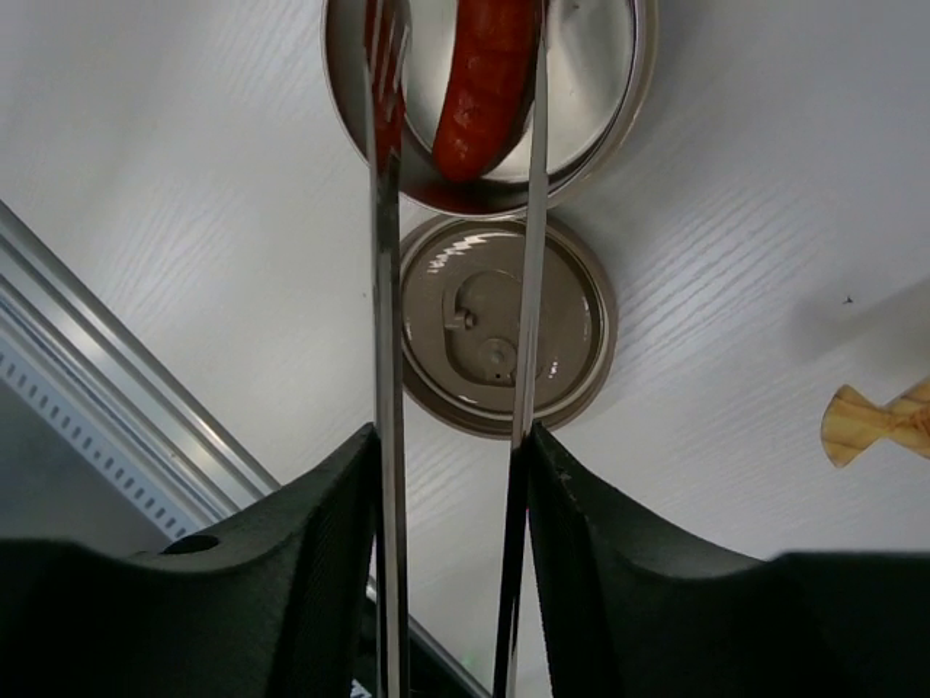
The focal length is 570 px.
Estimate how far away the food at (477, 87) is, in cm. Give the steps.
True size ~ 2.7 cm
Endpoints: (450, 83), (523, 95)
Apparent size = sqrt((523 - 450)**2 + (95 - 83)**2) = 74 px
Distance from the camera = focal length * true size / apparent size = 570 * 2.7 / 74 = 20.8 cm
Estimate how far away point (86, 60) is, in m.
0.292
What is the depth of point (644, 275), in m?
0.249
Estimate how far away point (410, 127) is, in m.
0.242
